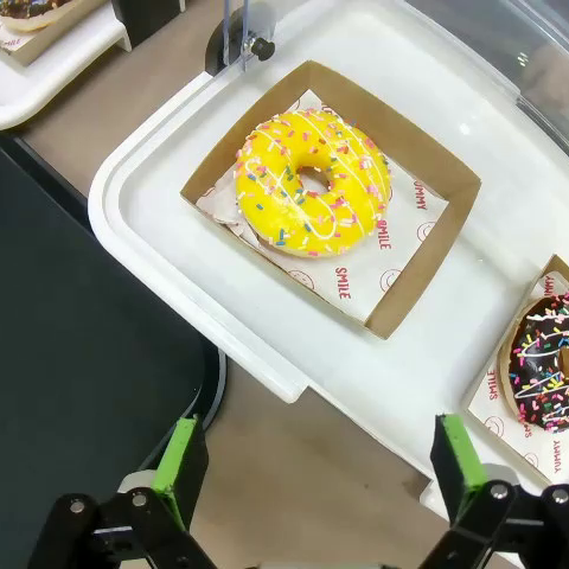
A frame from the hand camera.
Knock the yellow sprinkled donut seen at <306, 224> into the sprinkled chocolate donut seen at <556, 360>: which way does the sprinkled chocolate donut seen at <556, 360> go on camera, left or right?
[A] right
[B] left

A

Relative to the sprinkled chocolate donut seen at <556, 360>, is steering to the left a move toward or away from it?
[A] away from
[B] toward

A

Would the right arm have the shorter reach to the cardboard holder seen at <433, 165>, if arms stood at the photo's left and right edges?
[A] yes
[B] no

A

